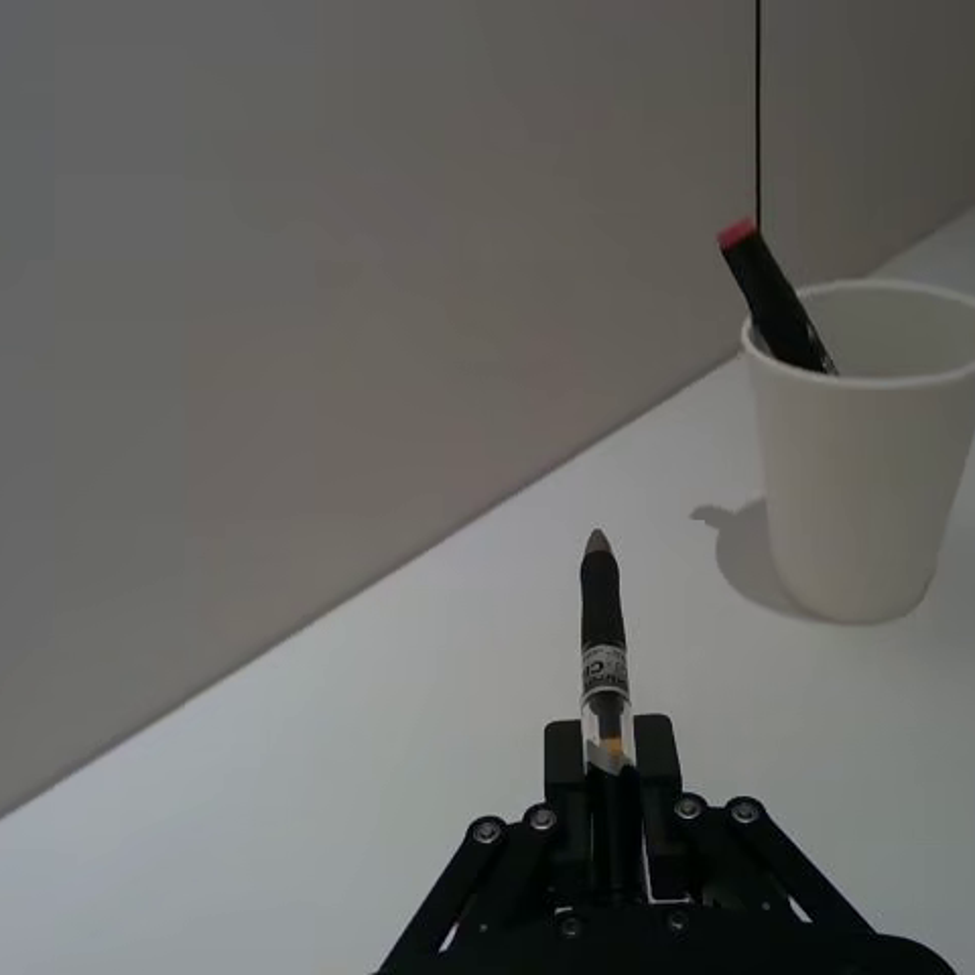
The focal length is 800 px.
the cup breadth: 71 mm
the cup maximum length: 131 mm
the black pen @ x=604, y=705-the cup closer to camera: the black pen
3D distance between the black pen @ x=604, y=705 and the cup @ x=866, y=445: 139 mm
